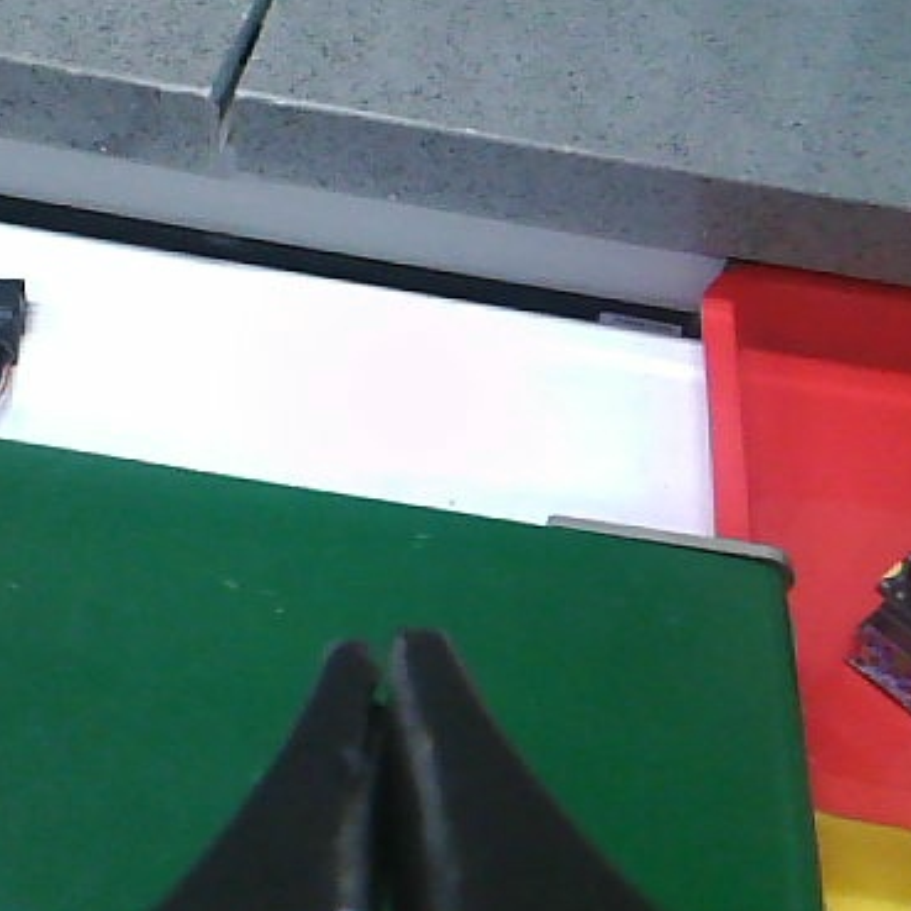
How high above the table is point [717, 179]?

Its height is 92 mm.

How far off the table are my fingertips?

I'd estimate 265 mm.

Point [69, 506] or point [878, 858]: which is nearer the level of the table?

It's point [878, 858].

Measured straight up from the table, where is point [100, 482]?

Its height is 68 mm.

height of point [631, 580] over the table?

It's 67 mm up.

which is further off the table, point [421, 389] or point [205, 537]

It's point [205, 537].

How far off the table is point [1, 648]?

It's 66 mm up.

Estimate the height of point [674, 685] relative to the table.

It's 66 mm up.

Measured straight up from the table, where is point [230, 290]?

Its height is 0 mm.

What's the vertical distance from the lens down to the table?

It's 372 mm up.

